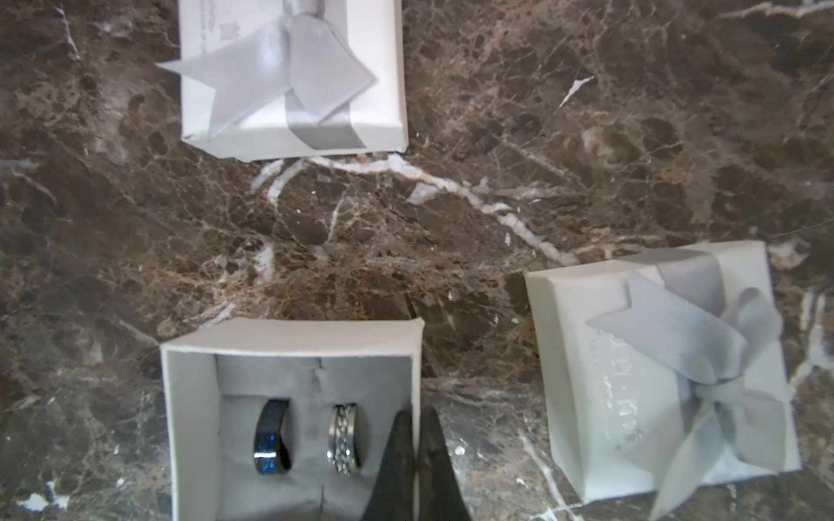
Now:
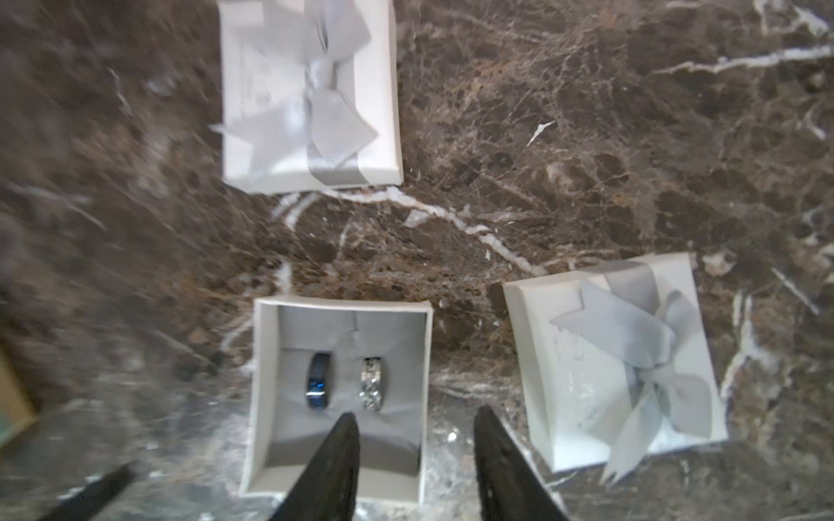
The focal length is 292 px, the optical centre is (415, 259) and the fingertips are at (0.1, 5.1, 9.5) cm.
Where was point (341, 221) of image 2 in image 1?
[333, 195]
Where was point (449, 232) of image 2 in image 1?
[462, 210]
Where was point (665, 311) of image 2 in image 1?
[735, 313]
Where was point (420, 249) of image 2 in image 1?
[427, 230]
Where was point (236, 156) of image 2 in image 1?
[195, 106]
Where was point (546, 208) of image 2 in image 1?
[580, 183]
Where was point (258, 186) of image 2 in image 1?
[227, 147]
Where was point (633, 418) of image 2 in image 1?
[687, 444]
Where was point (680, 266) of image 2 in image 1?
[753, 257]
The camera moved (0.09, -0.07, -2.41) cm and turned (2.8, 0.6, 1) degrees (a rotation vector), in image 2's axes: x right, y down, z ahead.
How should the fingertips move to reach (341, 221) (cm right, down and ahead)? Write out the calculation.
Same point in image 1: (333, 195)
Lens distortion: small
With the camera's turn undone = (333, 195) rotated by (-2.8, -0.6, -1) degrees = (329, 211)
Shift in x = 329 - 341 = -12 px
Pixels from centre = 329 - 415 = -86 px
Depth = (focal length · move right - pixels from centre · move ahead) / shift = (292 · 0.09 - (-86) · (-2.41)) / (-12) = (26.28 - 207.26) / (-12) = -180.98 / (-12) = 15.1 cm
Right of the camera ≈ -3.8 cm
Down from the camera ≈ -1.8 cm
Offset = (right, down, depth) - fingertips = (-3.8, -1.8, 15.1) - (0.1, 5.1, 9.5) = (-3.9, -6.9, 5.6) cm
If I closed now, would that point be between the fingertips? no
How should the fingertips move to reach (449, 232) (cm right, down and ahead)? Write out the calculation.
Same point in image 1: (462, 210)
Lens distortion: small
With the camera's turn undone = (462, 210) rotated by (-2.8, -0.6, -1) degrees = (458, 224)
Shift in x = 458 - 449 = 9 px, too small to triangulate
Depth ≈ 15.2 cm
Right of the camera = (x - centre x) · depth / focal length = (449 - 415) · 15.2 / 292 = 1.8 cm
Down from the camera = (y - centre y) · depth / focal length = (232 - 259) · 15.2 / 292 = -1.4 cm
Offset = (right, down, depth) - fingertips = (1.8, -1.4, 15.2) - (0.1, 5.1, 9.5) = (1.7, -6.5, 5.7) cm
If I closed now, would that point be between the fingertips? no
